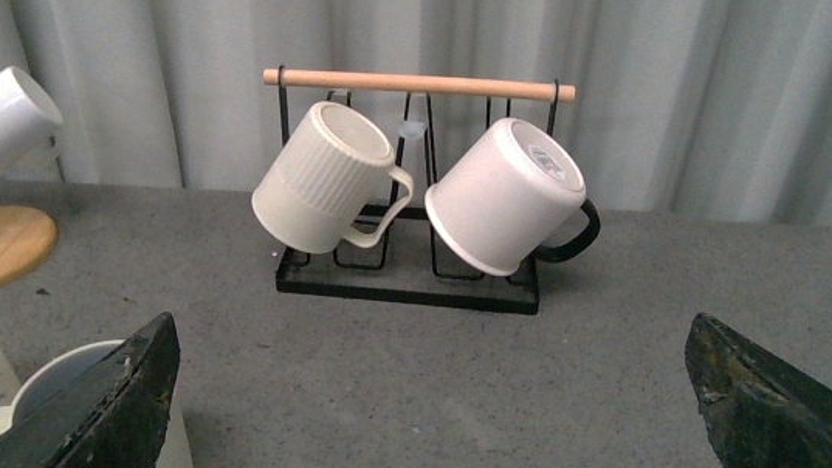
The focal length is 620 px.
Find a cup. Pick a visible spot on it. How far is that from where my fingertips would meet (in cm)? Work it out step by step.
Where the fingertips would meet: at (418, 329), depth ≈ 10.0 cm
Cup: at (335, 160), depth ≈ 44.7 cm
Ahead = object depth − fingertip depth = 44.7 − 10.0 = 34.7 cm
Right of the fingertips ≈ -3.3 cm
Down from the fingertips ≈ -4.4 cm
Straight-line distance = √(ahead² + right² + down²) = √(34.7² + (-3.3)² + (-4.4)²) = 35.1 cm
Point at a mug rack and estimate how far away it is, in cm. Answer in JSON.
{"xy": [411, 267], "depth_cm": 56.6}
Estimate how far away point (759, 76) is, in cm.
59.6
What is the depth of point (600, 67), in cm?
62.6
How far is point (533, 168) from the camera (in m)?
0.42
